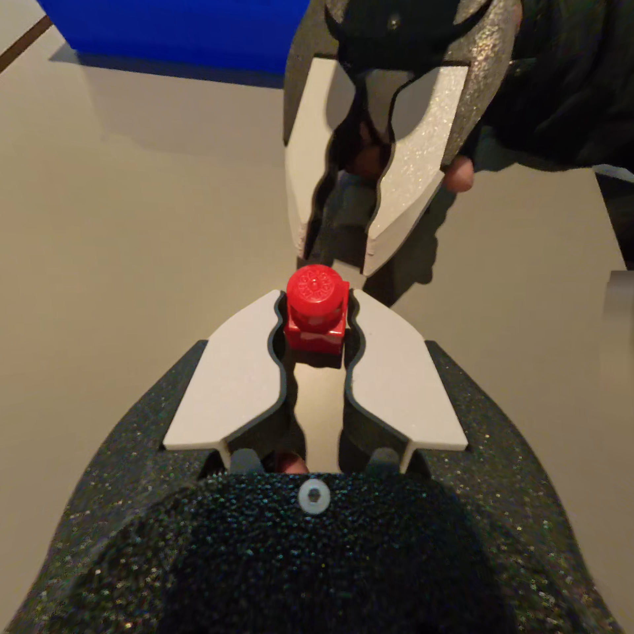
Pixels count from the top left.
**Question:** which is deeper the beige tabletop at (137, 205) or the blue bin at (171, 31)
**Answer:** the blue bin

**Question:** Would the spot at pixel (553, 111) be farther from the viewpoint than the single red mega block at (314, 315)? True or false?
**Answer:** true

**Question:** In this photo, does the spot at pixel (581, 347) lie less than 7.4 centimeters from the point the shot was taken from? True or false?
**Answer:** false

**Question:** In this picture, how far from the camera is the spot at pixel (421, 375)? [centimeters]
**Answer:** 8.1 centimeters

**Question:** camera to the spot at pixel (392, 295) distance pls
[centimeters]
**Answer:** 18.4 centimeters

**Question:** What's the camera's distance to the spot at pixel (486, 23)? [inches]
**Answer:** 4.2 inches

